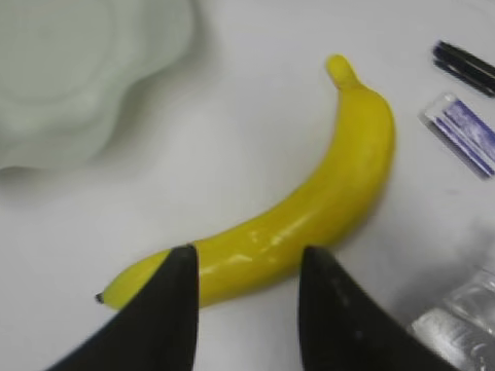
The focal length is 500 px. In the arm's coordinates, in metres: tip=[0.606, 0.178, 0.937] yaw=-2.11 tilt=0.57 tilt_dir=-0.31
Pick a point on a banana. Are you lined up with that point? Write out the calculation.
Banana: pixel (250, 256)
Going straight down, the gripper lands at: (278, 263)
Error right in the picture ≈ -0.013 m
Error up in the picture ≈ 0.003 m
Picture right, in the arm's axes = (cos(yaw), sin(yaw)) = (cos(-2.11), sin(-2.11)) = (-0.513, -0.858)
Picture up, in the arm's axes = (-sin(yaw), cos(yaw)) = (0.858, -0.513)
Move = error right × picture right + error up × picture up = -0.013 × (-0.513, -0.858) + 0.003 × (0.858, -0.513) = (0.009, 0.010) m
Target = tip + move = (0.606, 0.178) + (0.009, 0.010) = (0.615, 0.188) m
Length of the move = √(0.009² + 0.010²) = 0.013 m
Lined up (within 0.02 m)? 0.013 < 0.02, so yes
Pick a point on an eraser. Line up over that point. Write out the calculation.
Eraser: pixel (449, 117)
Going straight down, the gripper lands at: (278, 263)
Error right in the picture ≈ 0.089 m
Error up in the picture ≈ 0.077 m
Picture right, in the arm's axes = (cos(yaw), sin(yaw)) = (cos(-2.11), sin(-2.11)) = (-0.513, -0.858)
Picture up, in the arm's axes = (-sin(yaw), cos(yaw)) = (0.858, -0.513)
Move = error right × picture right + error up × picture up = 0.089 × (-0.513, -0.858) + 0.077 × (0.858, -0.513) = (0.020, -0.116) m
Target = tip + move = (0.606, 0.178) + (0.020, -0.116) = (0.626, 0.062) m
Length of the move = √(0.020² + (-0.116)²) = 0.118 m
Lined up to begin with (within 0.02 m)? 0.118 ≥ 0.02, so no
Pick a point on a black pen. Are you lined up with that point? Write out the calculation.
Black pen: pixel (458, 63)
Going straight down, the gripper lands at: (278, 263)
Error right in the picture ≈ 0.098 m
Error up in the picture ≈ 0.109 m
Picture right, in the arm's axes = (cos(yaw), sin(yaw)) = (cos(-2.11), sin(-2.11)) = (-0.513, -0.858)
Picture up, in the arm's axes = (-sin(yaw), cos(yaw)) = (0.858, -0.513)
Move = error right × picture right + error up × picture up = 0.098 × (-0.513, -0.858) + 0.109 × (0.858, -0.513) = (0.043, -0.140) m
Target = tip + move = (0.606, 0.178) + (0.043, -0.140) = (0.649, 0.038) m
Length of the move = √(0.043² + (-0.140)²) = 0.146 m
Lined up (within 0.02 m)? 0.146 ≥ 0.02, so no
